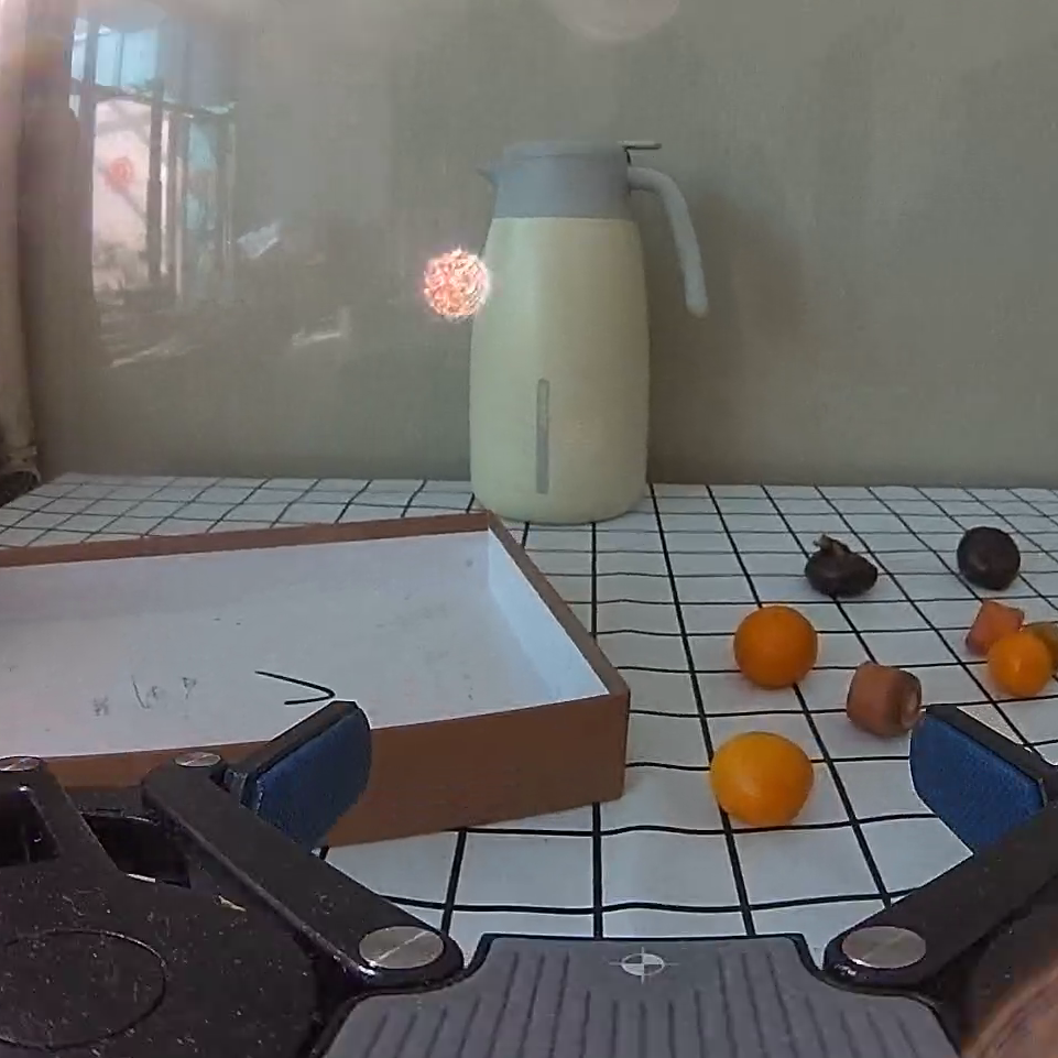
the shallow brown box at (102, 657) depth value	35.0 cm
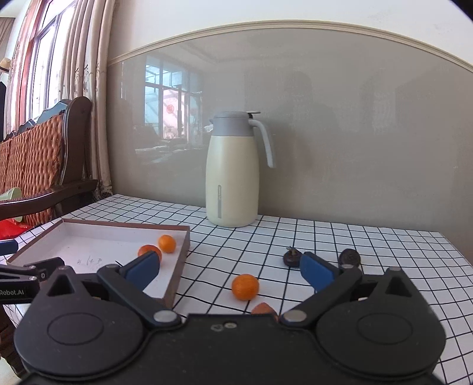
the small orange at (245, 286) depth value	28.7 cm
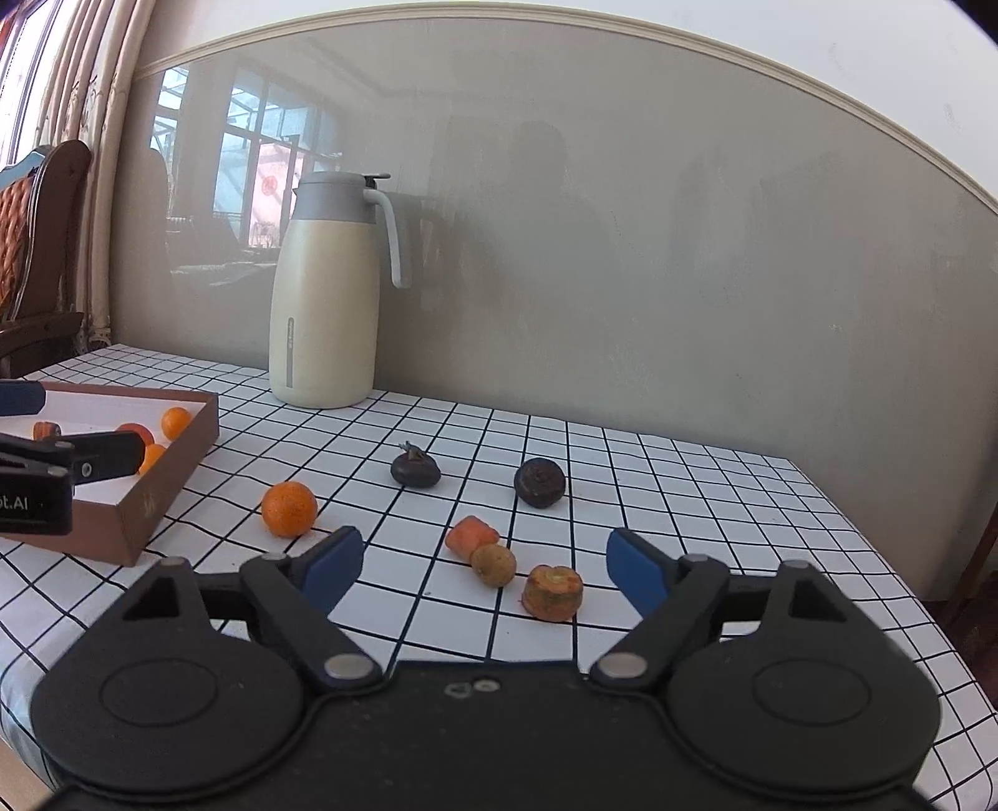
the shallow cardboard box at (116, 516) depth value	20.9 cm
